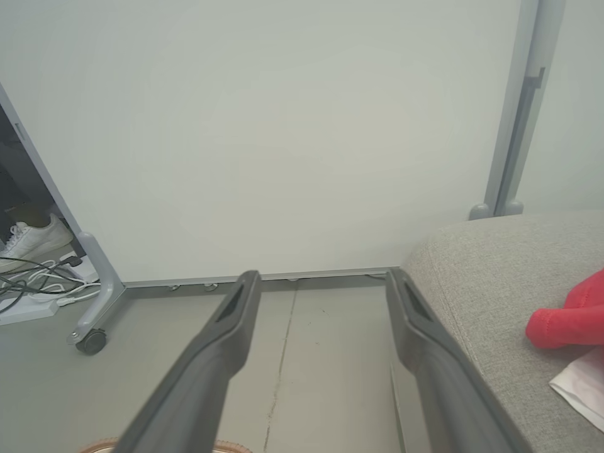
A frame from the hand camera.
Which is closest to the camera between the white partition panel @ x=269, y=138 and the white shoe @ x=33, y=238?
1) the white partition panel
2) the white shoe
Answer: 1
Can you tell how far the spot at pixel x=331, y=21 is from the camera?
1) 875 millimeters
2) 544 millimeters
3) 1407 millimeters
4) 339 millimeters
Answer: 2
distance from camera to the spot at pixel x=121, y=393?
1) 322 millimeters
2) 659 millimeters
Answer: 2
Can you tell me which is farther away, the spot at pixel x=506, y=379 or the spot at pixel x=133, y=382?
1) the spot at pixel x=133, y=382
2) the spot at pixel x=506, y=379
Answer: 1
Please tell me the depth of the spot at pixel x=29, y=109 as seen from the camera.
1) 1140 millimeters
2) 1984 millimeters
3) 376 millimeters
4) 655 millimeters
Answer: 4
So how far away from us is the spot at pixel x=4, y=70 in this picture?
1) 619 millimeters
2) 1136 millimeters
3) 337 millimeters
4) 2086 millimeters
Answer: 1
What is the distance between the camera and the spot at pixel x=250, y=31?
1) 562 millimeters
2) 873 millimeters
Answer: 1
